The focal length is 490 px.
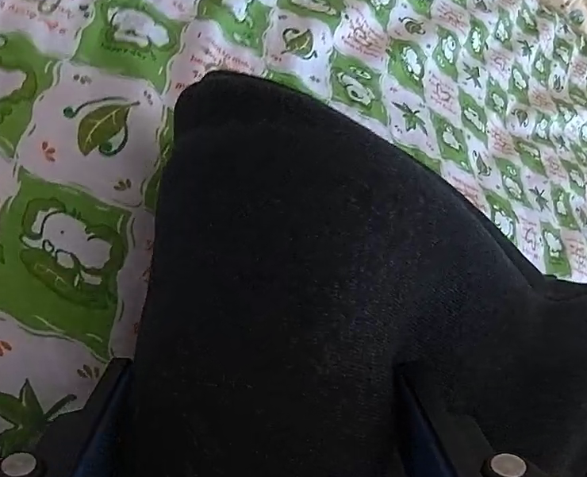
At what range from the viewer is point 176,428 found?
0.091m

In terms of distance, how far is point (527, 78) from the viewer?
0.451m

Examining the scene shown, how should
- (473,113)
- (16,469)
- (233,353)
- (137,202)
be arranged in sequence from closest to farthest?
(16,469)
(233,353)
(137,202)
(473,113)

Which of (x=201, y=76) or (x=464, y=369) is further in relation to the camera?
(x=201, y=76)

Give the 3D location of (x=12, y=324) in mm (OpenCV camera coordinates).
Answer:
(-70, 22, 107)

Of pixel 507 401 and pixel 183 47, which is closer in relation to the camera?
pixel 507 401

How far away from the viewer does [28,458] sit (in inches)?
2.77

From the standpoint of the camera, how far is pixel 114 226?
0.139 meters

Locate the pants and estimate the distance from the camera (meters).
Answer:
[314,344], 0.102 meters

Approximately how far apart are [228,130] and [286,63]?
0.111m

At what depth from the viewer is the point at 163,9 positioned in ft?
0.611

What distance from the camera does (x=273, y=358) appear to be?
0.324 feet

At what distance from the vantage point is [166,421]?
3.64 inches

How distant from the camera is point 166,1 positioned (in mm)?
189

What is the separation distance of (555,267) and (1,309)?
35.6 centimetres

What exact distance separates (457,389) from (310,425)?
0.155 feet

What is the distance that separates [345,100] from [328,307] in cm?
16.1

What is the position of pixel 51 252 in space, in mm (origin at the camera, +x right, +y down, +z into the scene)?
(-66, 4, 122)
